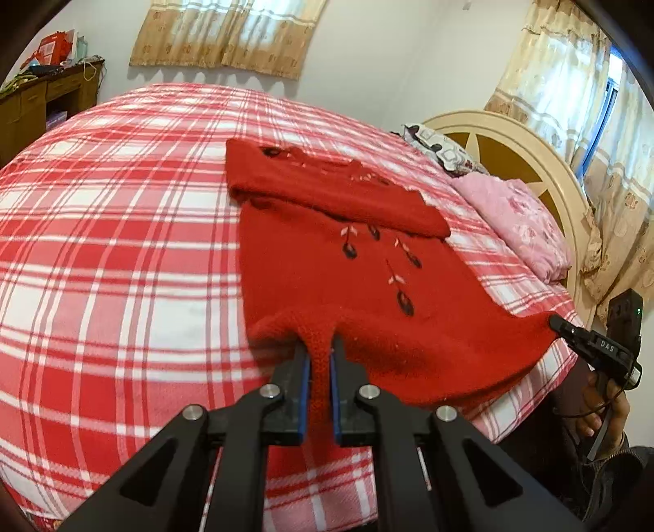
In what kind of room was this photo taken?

The photo was taken in a bedroom.

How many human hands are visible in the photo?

One hand

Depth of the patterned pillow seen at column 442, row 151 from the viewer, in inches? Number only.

42.4

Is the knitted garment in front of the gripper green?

No, the knitted garment is red.

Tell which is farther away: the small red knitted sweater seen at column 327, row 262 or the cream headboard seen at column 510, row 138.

cream headboard

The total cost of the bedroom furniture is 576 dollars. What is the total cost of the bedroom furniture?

576 dollars

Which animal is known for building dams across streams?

The beaver

